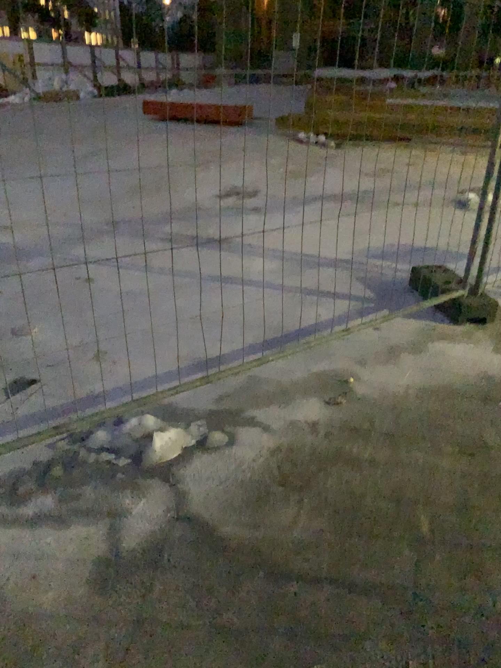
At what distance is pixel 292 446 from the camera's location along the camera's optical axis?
7.04 ft

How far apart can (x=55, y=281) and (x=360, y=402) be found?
1.45m

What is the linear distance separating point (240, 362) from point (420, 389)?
0.85 metres

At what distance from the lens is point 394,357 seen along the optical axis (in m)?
2.78

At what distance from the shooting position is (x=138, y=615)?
4.90 ft

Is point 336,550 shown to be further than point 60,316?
No

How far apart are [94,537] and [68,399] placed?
2.56 ft

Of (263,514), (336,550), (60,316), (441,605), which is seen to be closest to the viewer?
(441,605)

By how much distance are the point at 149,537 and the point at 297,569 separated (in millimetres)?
471

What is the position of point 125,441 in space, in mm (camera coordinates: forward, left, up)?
(2158, 483, -445)

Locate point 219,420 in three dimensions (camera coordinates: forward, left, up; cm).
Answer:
(229, 13, -39)

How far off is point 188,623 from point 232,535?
0.32 m

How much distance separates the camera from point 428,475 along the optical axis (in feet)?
6.59

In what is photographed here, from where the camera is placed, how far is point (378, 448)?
2141mm

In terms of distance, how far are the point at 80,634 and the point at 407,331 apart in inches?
85.8

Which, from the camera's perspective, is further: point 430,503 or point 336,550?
point 430,503

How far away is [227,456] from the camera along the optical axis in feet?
6.84

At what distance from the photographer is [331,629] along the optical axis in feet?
4.84

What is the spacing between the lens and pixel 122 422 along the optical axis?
226 cm

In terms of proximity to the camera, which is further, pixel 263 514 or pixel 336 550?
pixel 263 514

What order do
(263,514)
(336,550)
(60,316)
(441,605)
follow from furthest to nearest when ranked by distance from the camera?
(60,316), (263,514), (336,550), (441,605)

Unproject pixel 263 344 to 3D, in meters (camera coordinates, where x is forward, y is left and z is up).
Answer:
(2.86, -0.07, -0.09)

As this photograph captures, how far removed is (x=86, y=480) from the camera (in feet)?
6.43
